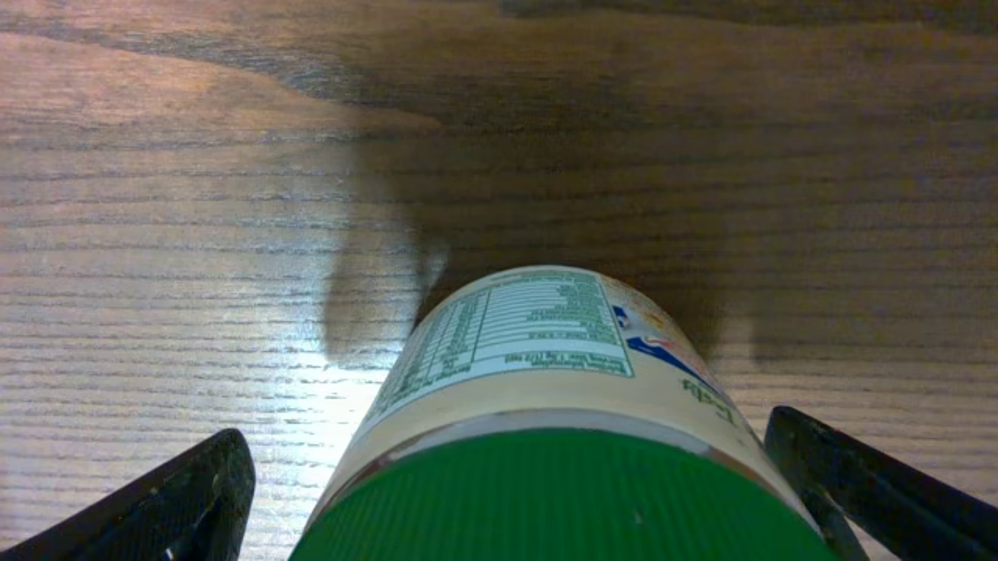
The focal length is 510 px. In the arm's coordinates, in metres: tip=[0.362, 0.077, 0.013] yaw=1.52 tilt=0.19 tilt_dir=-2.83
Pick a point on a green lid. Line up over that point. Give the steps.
Green lid: at (552, 493)
Going straight down, the gripper lands at: (501, 401)
Gap right in the image: about 0.009 m
Gap up in the image: about 0.023 m (measured parallel to the ground, though from here the point appears below the landing spot)
Image right, in the arm's axes = (cos(yaw), sin(yaw)) = (cos(1.52), sin(1.52)) = (0.051, 0.999)
Image up, in the arm's axes = (-sin(yaw), cos(yaw)) = (-0.999, 0.051)
Move = gap right * image right + gap up * image up = 0.009 * (0.051, 0.999) + 0.023 * (-0.999, 0.051) = (-0.023, 0.010) m
Goal = tip + move = (0.362, 0.077) + (-0.023, 0.010) = (0.339, 0.087) m
Length of the move = sqrt((-0.023)^2 + 0.010^2) = 0.025 m
Lined up before the move (within 0.02 m)? 0.025 >= 0.02, so no
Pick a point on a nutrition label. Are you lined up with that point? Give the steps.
Nutrition label: at (532, 321)
Going straight down, the gripper lands at: (501, 401)
Gap right in the image: about 0.006 m
Gap up in the image: about 0.030 m
Image right, in the arm's axes = (cos(yaw), sin(yaw)) = (cos(1.52), sin(1.52)) = (0.051, 0.999)
Image up, in the arm's axes = (-sin(yaw), cos(yaw)) = (-0.999, 0.051)
Move = gap right * image right + gap up * image up = 0.006 * (0.051, 0.999) + 0.030 * (-0.999, 0.051) = (-0.030, 0.008) m
Goal = tip + move = (0.362, 0.077) + (-0.030, 0.008) = (0.332, 0.085) m
Length of the move = sqrt((-0.030)^2 + 0.008^2) = 0.031 m
Lined up (within 0.02 m)? 0.031 >= 0.02, so no
